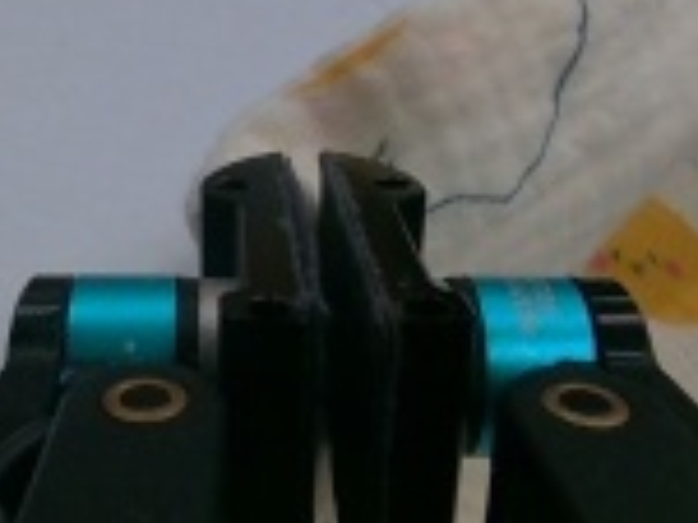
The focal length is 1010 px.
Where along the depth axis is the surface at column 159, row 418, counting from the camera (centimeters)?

7.0

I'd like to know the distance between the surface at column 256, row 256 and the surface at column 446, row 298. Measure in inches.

0.7

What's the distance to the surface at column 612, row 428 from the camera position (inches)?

2.9

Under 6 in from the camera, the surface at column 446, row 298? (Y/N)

Y

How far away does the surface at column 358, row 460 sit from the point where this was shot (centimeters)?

8.8

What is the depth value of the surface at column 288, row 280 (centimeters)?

8.6

